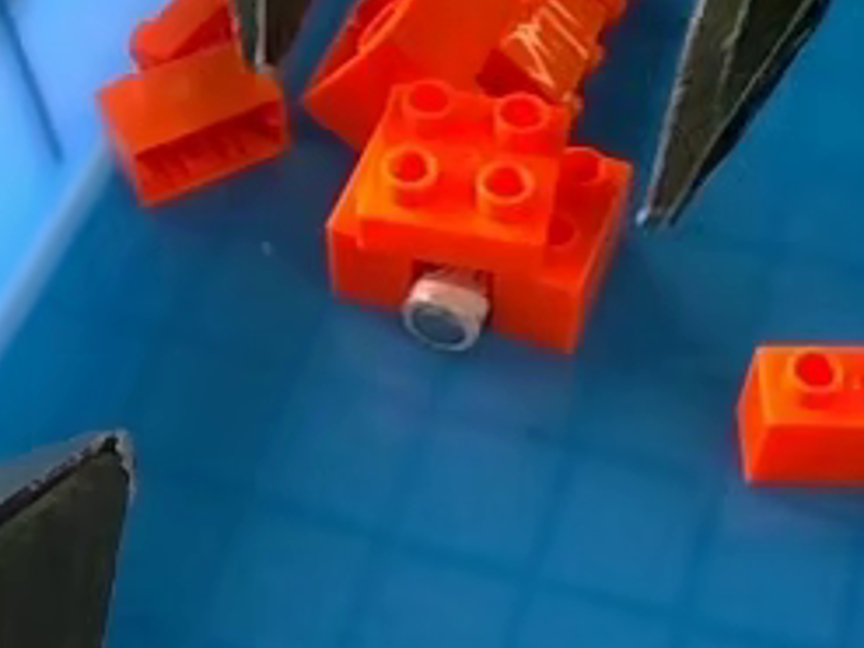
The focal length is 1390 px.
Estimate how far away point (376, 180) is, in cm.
21.8
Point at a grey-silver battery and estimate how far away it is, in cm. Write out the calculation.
Position in the image: (445, 309)
Opposite edges: (408, 291), (483, 328)
Size in the image = √((483 - 408)² + (328 - 291)²) = 84 px
Real size ≈ 1.4 cm
Depth = focal length · real size / size in the image = 1390 · 1.4 / 84 = 23.2 cm
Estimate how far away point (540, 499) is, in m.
0.220
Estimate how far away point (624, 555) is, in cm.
21.5
